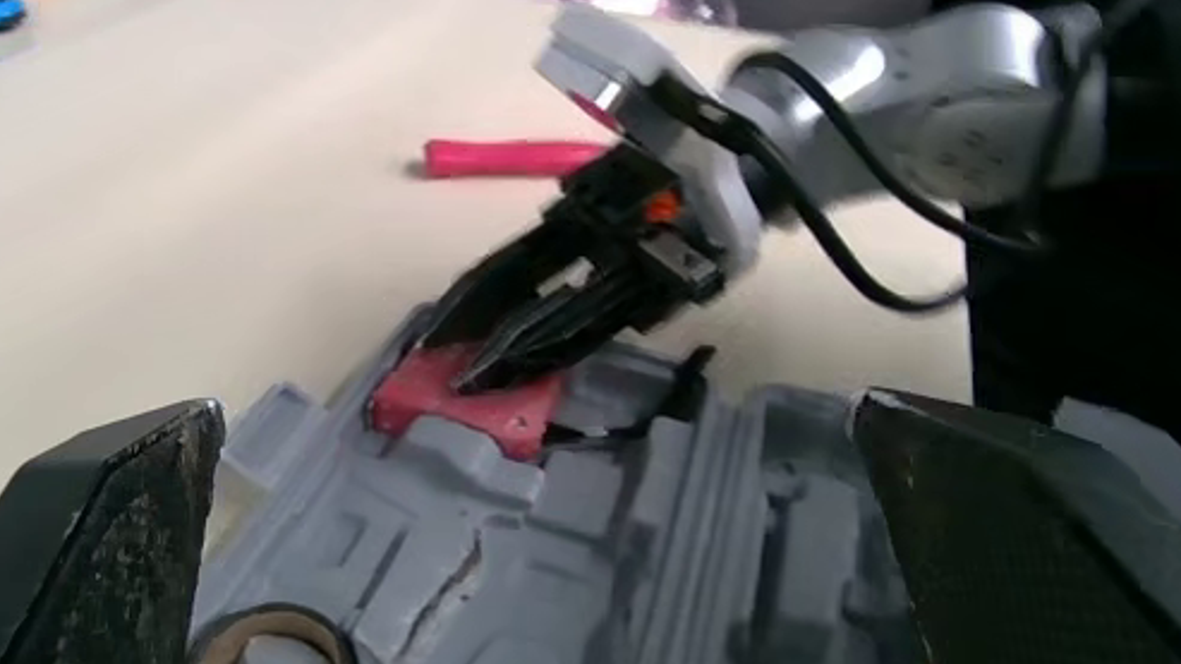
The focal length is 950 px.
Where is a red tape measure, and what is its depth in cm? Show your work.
Pixel: (456, 396)
Edge pixels: (381, 382), (553, 414)
Size in the image = sqrt((553 - 381)^2 + (414 - 382)^2) = 175 px
Physical size: about 5.9 cm
Distance from the camera = focal length * physical size / size in the image = 950 * 5.9 / 175 = 32.0 cm
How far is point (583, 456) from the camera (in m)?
0.308
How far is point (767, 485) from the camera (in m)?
0.299
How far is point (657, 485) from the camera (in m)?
0.288
